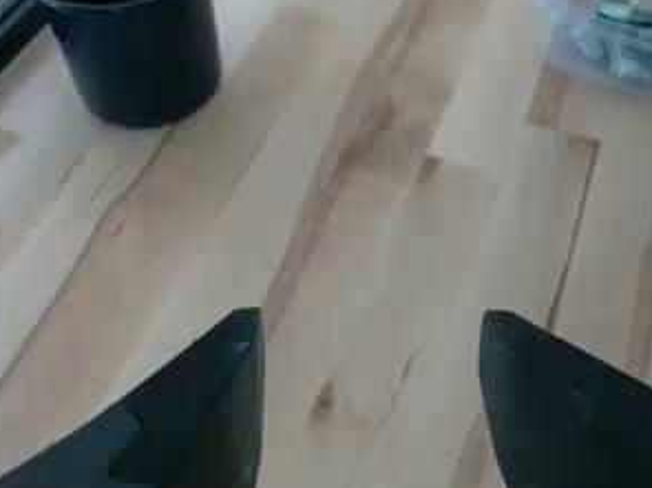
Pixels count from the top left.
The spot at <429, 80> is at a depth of 16.9in.
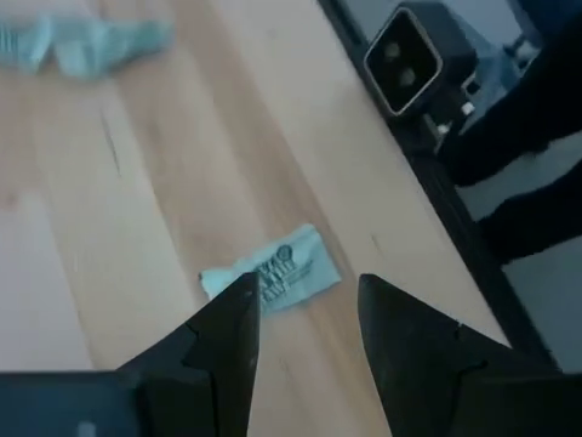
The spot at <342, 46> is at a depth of 9.9in.
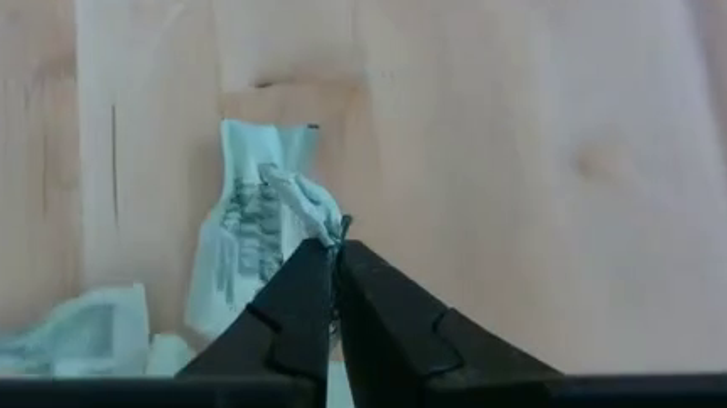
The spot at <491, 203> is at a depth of 6.0in.
